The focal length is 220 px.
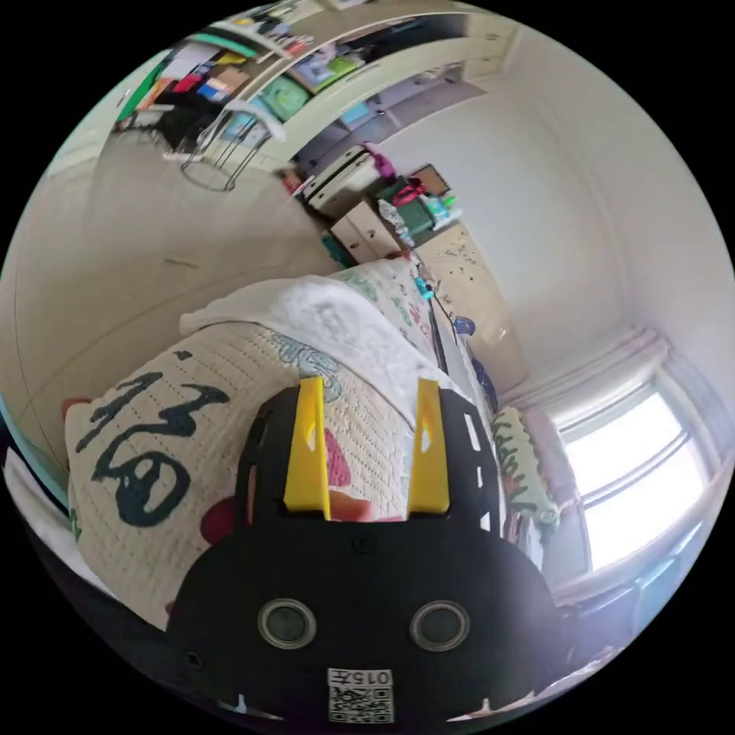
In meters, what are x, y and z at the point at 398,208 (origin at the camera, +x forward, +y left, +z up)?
(2.294, -0.360, 2.172)

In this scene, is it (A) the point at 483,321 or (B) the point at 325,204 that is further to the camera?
(A) the point at 483,321

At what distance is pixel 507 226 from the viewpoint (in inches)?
97.41

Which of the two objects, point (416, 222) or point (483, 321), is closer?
point (416, 222)

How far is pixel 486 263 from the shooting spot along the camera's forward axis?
2.89 m

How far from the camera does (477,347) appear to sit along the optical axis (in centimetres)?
358.5

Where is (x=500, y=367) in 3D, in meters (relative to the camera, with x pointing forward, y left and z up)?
(3.726, -2.507, 0.166)

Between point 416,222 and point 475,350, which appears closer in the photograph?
point 416,222

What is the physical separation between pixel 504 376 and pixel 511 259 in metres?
2.21

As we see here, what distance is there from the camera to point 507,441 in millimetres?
2163

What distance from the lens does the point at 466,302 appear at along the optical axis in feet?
10.58

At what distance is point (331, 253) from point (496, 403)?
3.62 m

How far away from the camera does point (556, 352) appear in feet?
11.02

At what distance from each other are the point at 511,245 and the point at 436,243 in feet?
4.12

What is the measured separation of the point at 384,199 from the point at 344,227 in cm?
69.7

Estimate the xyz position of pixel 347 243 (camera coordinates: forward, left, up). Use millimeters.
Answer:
(2361, 283, 1636)

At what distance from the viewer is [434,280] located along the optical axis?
265.3cm

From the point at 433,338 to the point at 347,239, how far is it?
1851 millimetres

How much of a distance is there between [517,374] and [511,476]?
267.6 centimetres

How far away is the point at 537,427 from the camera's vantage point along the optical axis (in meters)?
2.21

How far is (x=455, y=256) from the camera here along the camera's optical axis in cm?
289.8
